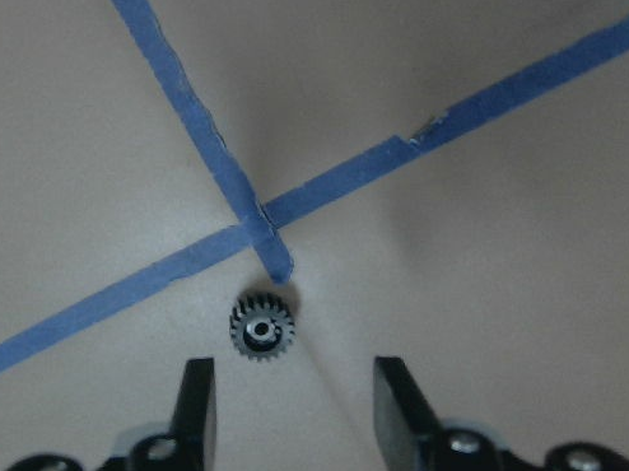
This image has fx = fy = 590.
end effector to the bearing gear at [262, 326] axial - 7 cm.
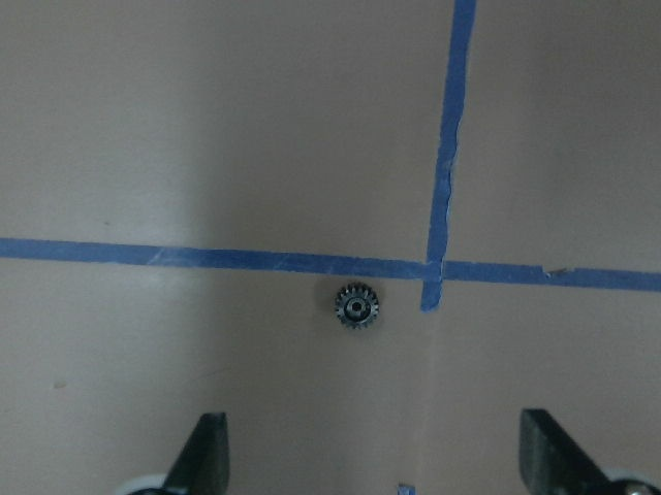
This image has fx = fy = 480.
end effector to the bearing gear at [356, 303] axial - 8 cm.
